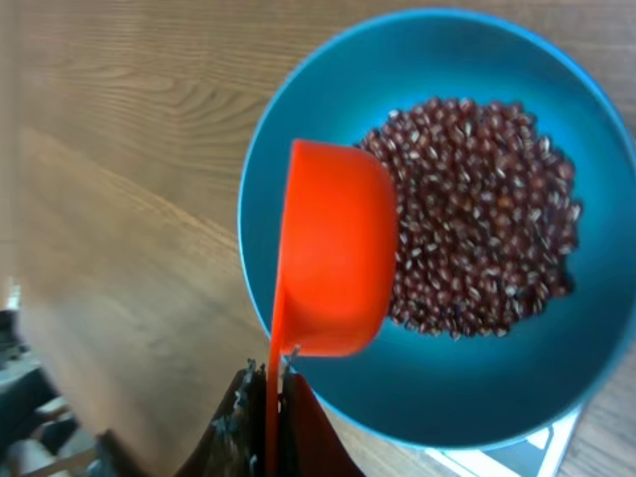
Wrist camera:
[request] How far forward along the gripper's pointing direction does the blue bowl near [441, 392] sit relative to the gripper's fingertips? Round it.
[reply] 7 cm
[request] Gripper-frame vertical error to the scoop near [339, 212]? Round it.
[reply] up by 3 cm
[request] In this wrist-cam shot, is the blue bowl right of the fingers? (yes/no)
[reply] yes
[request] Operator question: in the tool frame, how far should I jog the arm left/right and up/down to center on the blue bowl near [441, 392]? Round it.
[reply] right by 7 cm, down by 7 cm
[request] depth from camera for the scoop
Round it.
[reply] 10 cm
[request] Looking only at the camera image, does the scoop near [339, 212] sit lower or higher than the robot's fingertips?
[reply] higher
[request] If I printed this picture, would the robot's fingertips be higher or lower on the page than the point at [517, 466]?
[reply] higher
